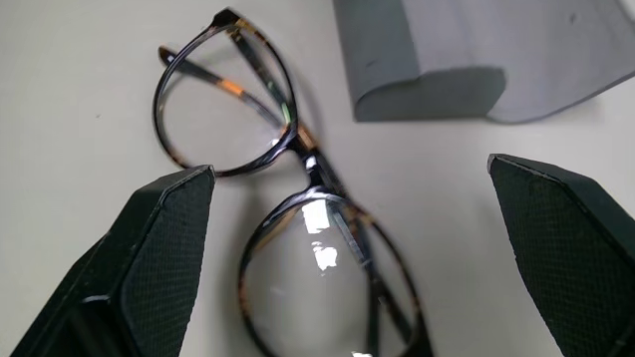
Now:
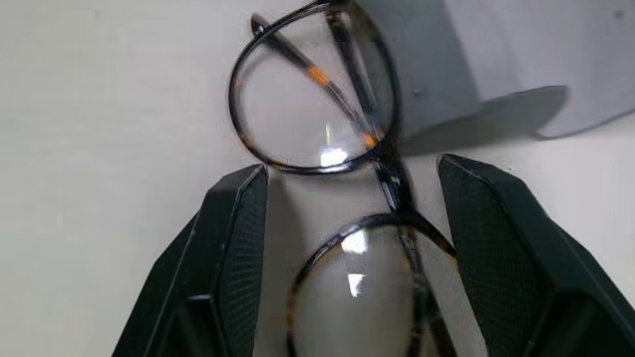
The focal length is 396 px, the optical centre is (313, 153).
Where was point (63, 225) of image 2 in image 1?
hidden
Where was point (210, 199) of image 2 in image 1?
on the gripper
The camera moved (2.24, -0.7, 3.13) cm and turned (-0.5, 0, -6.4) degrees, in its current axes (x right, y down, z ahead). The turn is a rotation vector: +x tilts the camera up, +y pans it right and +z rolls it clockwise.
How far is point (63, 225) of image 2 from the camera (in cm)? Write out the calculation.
In image 1: hidden, so can't triangulate
Estimated depth ≈ 9.7 cm
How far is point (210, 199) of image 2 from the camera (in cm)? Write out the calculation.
In image 1: it moves with the camera, so can't triangulate
Estimated depth ≈ 7.7 cm
